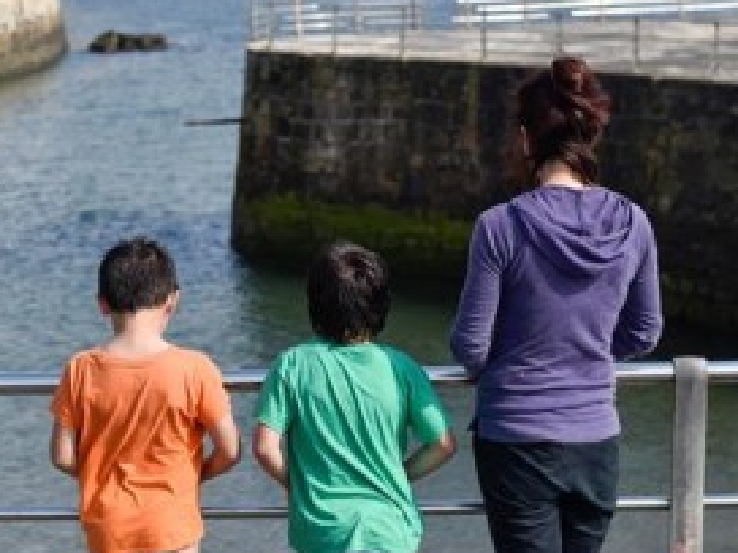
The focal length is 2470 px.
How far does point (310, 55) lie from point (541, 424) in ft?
74.9

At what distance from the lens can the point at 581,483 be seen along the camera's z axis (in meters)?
5.99

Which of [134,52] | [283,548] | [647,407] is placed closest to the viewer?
[283,548]

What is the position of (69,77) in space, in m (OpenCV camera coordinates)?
(-6.99, -4.65, 57.58)

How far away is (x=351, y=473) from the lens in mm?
5977

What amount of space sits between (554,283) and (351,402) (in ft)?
1.87

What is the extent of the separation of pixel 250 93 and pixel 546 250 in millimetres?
23317

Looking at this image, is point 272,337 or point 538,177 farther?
point 272,337

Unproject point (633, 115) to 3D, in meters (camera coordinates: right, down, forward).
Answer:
(2.73, -1.67, 25.55)

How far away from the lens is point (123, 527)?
19.6 feet

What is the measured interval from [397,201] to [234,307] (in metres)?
2.80

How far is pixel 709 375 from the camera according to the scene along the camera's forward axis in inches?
250

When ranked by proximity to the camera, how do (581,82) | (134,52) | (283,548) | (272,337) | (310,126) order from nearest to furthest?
1. (581,82)
2. (283,548)
3. (272,337)
4. (310,126)
5. (134,52)

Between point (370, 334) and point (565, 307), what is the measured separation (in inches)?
18.9

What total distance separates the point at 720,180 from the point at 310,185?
586cm

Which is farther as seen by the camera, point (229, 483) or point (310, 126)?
point (310, 126)

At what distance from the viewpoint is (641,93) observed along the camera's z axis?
1004 inches

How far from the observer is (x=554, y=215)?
5.94 meters

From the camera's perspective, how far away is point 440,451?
602 cm

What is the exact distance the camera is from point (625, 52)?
94.9 feet

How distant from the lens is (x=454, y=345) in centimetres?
595

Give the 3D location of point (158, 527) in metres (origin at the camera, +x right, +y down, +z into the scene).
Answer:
(-0.51, 0.61, 5.99)

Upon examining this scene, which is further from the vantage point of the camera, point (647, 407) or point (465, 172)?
point (465, 172)
